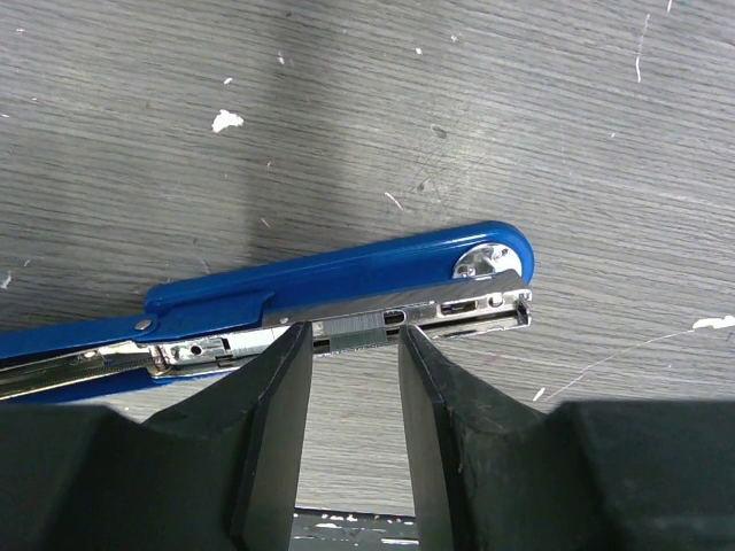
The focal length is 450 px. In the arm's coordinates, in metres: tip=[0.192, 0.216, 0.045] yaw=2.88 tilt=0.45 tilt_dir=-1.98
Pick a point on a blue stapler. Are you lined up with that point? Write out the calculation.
Blue stapler: pixel (455, 281)
Where the gripper would land: (353, 319)
Error right in the picture ≈ 0.037 m
Error up in the picture ≈ 0.010 m
Picture right, in the arm's axes = (cos(yaw), sin(yaw)) = (cos(2.88), sin(2.88)) = (-0.966, 0.259)
Picture up, in the arm's axes = (-sin(yaw), cos(yaw)) = (-0.259, -0.966)
Move = error right × picture right + error up × picture up = 0.037 × (-0.966, 0.259) + 0.010 × (-0.259, -0.966) = (-0.038, 0.000) m
Goal = tip + move = (0.192, 0.216) + (-0.038, 0.000) = (0.154, 0.216) m
Length of the move = √((-0.038)² + 0.000²) = 0.038 m
Lined up (within 0.02 m)? 0.038 ≥ 0.02, so no
